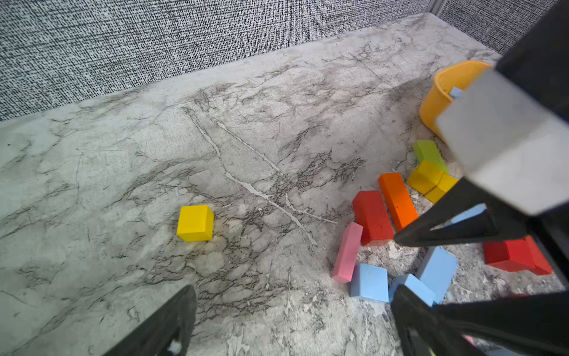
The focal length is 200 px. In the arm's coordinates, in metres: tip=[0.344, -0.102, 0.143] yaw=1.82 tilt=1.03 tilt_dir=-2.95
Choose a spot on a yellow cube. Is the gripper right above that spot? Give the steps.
Yellow cube: pixel (196, 217)
Where the gripper would land: (279, 304)
Error right in the image ≈ -0.093 m
Error up in the image ≈ 0.075 m
Image right, in the arm's axes = (cos(yaw), sin(yaw)) = (cos(1.82), sin(1.82)) = (-0.247, 0.969)
Image up, in the arm's axes = (-sin(yaw), cos(yaw)) = (-0.969, -0.247)
Move = error right × image right + error up × image up = -0.093 × (-0.247, 0.969) + 0.075 × (-0.969, -0.247) = (-0.050, -0.109) m
Target = tip + move = (0.344, -0.102) + (-0.050, -0.109) = (0.294, -0.211) m
Length of the move = √((-0.050)² + (-0.109)²) = 0.120 m
Lined up (within 0.02 m)? 0.120 ≥ 0.02, so no
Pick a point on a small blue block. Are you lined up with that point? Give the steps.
Small blue block: pixel (368, 284)
Where the gripper would land: (279, 304)
Error right in the image ≈ 0.086 m
Error up in the image ≈ 0.015 m
Image right, in the arm's axes = (cos(yaw), sin(yaw)) = (cos(1.82), sin(1.82)) = (-0.247, 0.969)
Image up, in the arm's axes = (-sin(yaw), cos(yaw)) = (-0.969, -0.247)
Move = error right × image right + error up × image up = 0.086 × (-0.247, 0.969) + 0.015 × (-0.969, -0.247) = (-0.036, 0.080) m
Target = tip + move = (0.344, -0.102) + (-0.036, 0.080) = (0.308, -0.022) m
Length of the move = √((-0.036)² + 0.080²) = 0.088 m
Lined up (within 0.02 m)? 0.088 ≥ 0.02, so no
